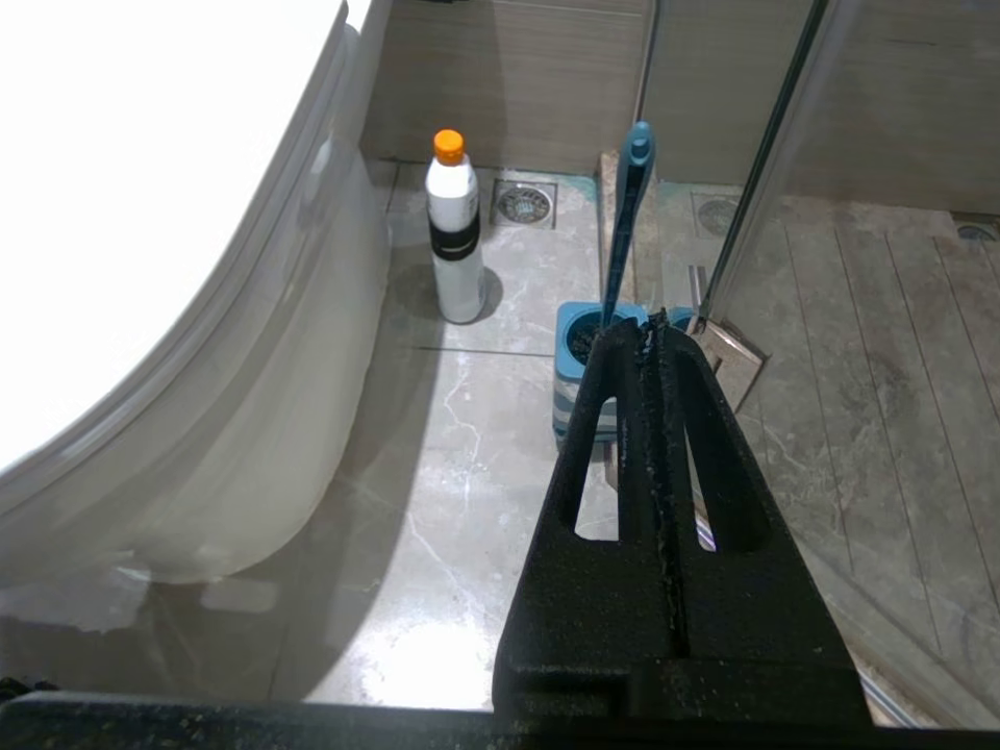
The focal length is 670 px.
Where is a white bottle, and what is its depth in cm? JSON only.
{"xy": [454, 241], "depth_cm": 78.5}
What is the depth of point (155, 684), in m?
0.663
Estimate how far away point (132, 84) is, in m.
0.469
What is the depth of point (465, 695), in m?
0.671
